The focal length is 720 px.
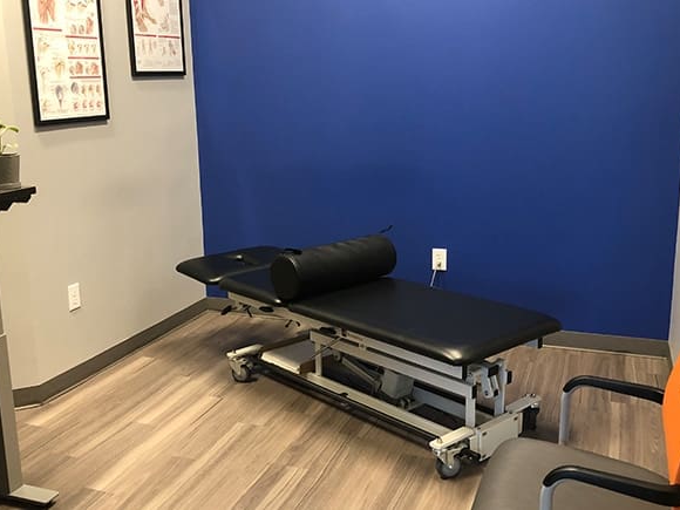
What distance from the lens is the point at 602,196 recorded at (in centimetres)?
344

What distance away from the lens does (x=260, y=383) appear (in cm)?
326

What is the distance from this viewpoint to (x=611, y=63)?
3317 mm

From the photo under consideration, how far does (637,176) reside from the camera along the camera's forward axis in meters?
3.38

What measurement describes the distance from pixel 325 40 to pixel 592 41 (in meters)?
1.29

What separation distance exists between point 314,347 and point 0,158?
5.20 feet

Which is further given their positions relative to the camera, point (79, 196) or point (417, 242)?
point (417, 242)

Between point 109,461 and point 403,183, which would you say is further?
point 403,183

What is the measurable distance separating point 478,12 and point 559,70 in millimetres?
469

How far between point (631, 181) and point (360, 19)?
1.52 m

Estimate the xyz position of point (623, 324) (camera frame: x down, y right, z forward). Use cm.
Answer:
(33, 134, 352)

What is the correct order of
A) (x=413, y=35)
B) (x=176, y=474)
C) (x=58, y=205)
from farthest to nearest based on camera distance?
1. (x=413, y=35)
2. (x=58, y=205)
3. (x=176, y=474)

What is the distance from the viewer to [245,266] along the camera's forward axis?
135 inches

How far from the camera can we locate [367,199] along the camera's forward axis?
3.85 metres

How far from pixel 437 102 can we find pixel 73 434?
2271mm

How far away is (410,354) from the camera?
2.56m

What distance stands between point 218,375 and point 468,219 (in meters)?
1.46

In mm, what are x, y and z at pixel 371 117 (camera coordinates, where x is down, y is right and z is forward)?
(-710, 159, 3747)

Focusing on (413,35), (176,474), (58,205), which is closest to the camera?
(176,474)

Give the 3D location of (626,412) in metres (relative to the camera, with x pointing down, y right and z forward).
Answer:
(0.63, 1.14, 2.95)

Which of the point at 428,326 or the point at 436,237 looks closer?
the point at 428,326

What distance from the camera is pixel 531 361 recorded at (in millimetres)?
3460

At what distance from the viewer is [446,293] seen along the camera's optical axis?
2.95m
